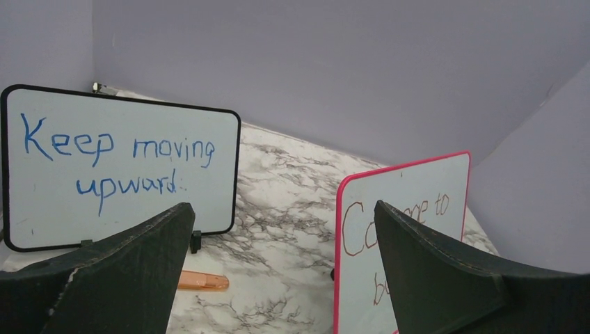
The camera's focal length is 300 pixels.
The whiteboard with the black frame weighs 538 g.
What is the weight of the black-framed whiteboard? 538 g
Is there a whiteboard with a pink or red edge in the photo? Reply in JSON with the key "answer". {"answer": "yes"}
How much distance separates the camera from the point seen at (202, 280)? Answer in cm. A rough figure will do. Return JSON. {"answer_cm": 46}
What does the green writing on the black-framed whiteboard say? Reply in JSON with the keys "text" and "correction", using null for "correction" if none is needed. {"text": "Keep moving upward.", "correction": "The writing is blue, not green."}
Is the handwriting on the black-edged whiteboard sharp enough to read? Yes, the blue handwriting is clear enough to read.
